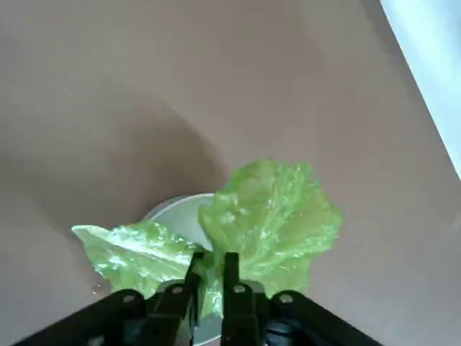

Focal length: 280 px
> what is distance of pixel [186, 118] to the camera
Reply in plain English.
That's 221 millimetres.
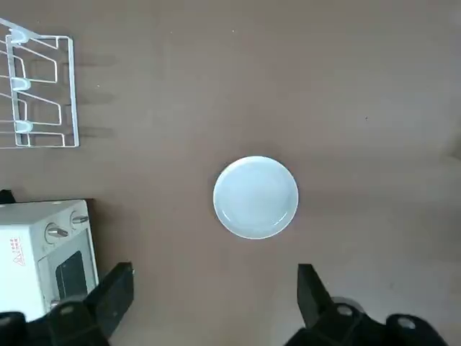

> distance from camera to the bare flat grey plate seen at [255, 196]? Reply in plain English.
618 millimetres or so.
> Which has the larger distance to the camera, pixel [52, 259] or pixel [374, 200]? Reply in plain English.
pixel [374, 200]
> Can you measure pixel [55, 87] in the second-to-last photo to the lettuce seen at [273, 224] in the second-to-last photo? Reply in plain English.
approx 162 millimetres
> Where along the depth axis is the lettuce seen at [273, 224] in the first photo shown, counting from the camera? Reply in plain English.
152 millimetres or so.
